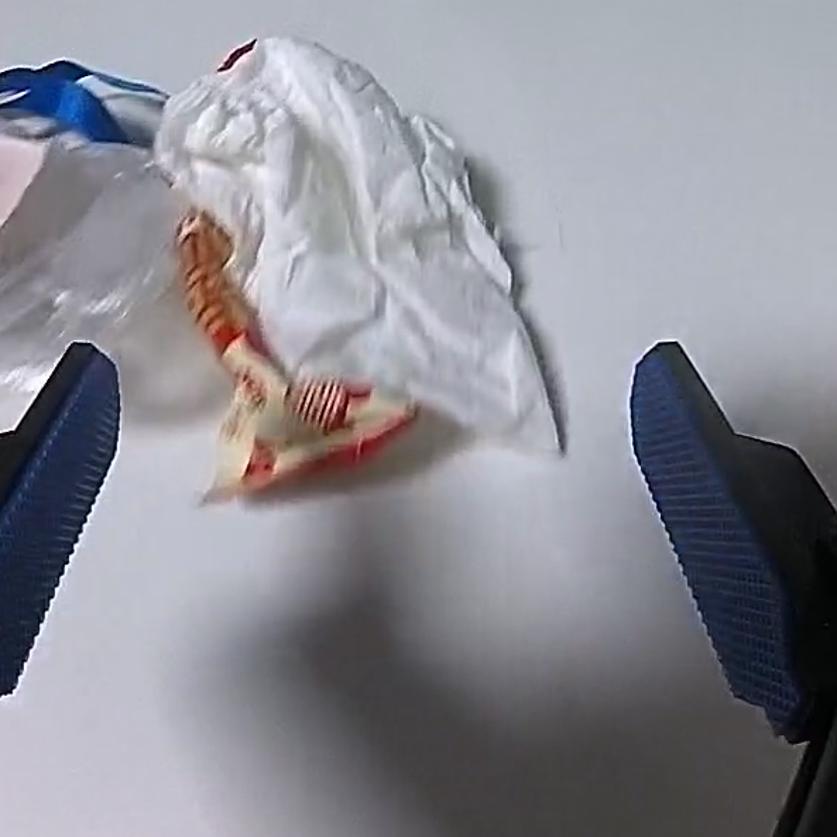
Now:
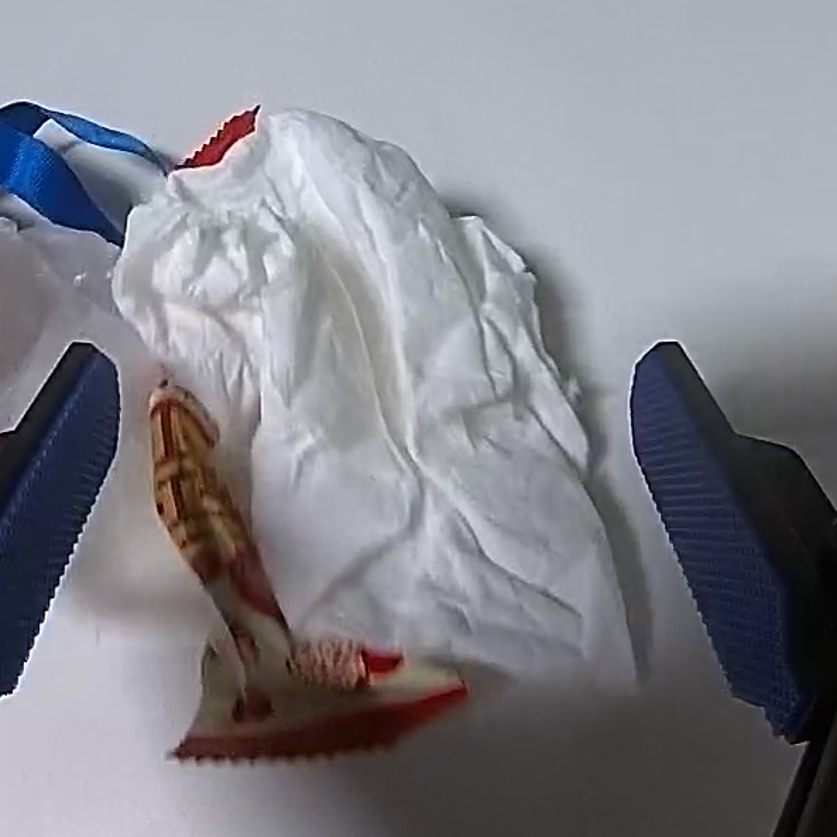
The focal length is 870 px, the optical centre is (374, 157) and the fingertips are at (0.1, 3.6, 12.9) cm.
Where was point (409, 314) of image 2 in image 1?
[369, 162]
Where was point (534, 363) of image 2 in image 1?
[464, 208]
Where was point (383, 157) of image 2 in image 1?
[348, 67]
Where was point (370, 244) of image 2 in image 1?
[340, 119]
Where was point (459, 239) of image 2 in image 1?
[406, 123]
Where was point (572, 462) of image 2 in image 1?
[497, 284]
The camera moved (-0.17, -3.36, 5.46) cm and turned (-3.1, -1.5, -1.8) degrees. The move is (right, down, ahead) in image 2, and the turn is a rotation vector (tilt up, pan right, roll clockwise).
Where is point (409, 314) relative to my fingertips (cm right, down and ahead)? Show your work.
Same point in image 1: (369, 162)
Lens distortion: small
Corrected for the turn = (369, 162) rotated by (3.1, 1.5, 1.8) degrees = (392, 115)
Disparity in y = 115 - 314 = -199 px
Pixels from centre = 115 - 157 = -42 px
Depth = (focal length * move down - pixels from centre * move ahead) / disparity = (870 * (-3.36) - (-42) * 5.46) / (-199) = (-2923.2 - (-229.32)) / (-199) = -2693.88 / (-199) = 13.5 cm
Right of the camera = (x - centre x) * depth / focal length = (409 - 374) * 13.5 / 870 = 0.5 cm
Down from the camera = (y - centre y) * depth / focal length = (314 - 157) * 13.5 / 870 = 2.4 cm
Offset = (right, down, depth) - fingertips = (0.5, 2.4, 13.5) - (0.1, 3.6, 12.9) = (0.4, -1.2, 0.6) cm
Between the fingers? maybe
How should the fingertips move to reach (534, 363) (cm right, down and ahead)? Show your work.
Same point in image 1: (464, 208)
Lens distortion: small
Corrected for the turn = (464, 208) rotated by (3.1, 1.5, 1.8) degrees = (486, 164)
Disparity in y = 164 - 363 = -199 px
Pixels from centre = 164 - 157 = 7 px
Depth = (focal length * move down - pixels from centre * move ahead) / disparity = (870 * (-3.36) - 7 * 5.46) / (-199) = (-2923.2 - 38.22) / (-199) = -2961.42 / (-199) = 14.9 cm
Right of the camera = (x - centre x) * depth / focal length = (534 - 374) * 14.9 / 870 = 2.7 cm
Down from the camera = (y - centre y) * depth / focal length = (363 - 157) * 14.9 / 870 = 3.5 cm
Offset = (right, down, depth) - fingertips = (2.7, 3.5, 14.9) - (0.1, 3.6, 12.9) = (2.6, -0.1, 2.0) cm
Between the fingers? no
